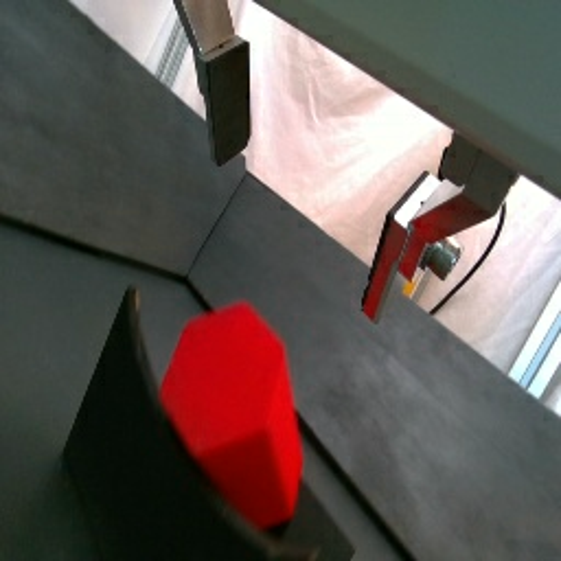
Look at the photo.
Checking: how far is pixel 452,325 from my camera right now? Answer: 19.6in
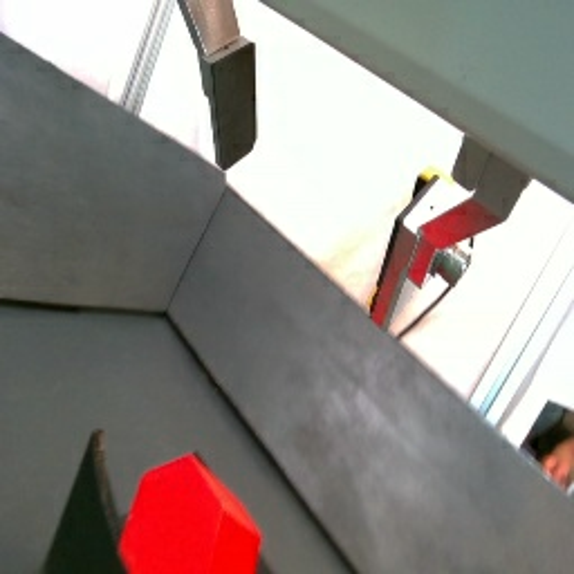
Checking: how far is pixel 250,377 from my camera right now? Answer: 17.1in
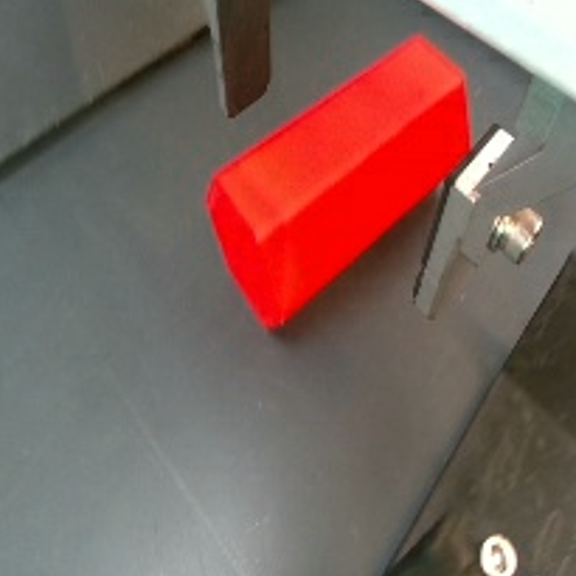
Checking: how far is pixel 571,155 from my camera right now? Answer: 3.5in
